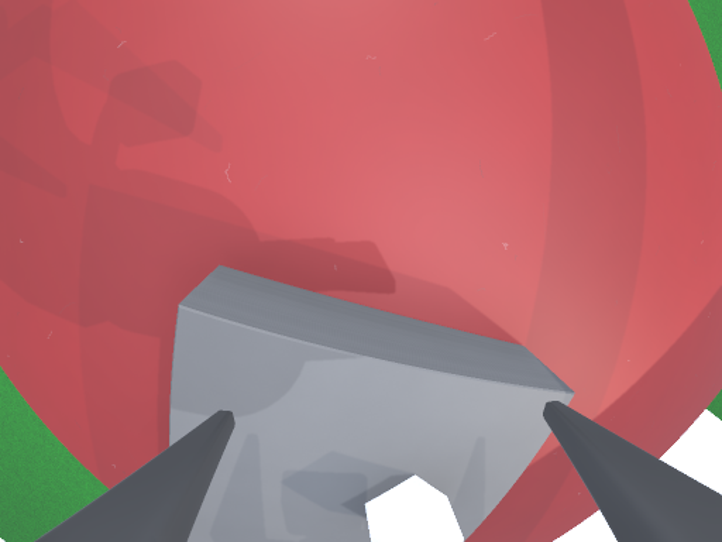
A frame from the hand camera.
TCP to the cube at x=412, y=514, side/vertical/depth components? 13 millimetres right, 72 millimetres down, 16 millimetres forward
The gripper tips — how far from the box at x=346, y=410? 43 millimetres
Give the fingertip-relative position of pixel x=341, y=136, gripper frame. 19 millimetres left, 93 millimetres up, 90 millimetres forward
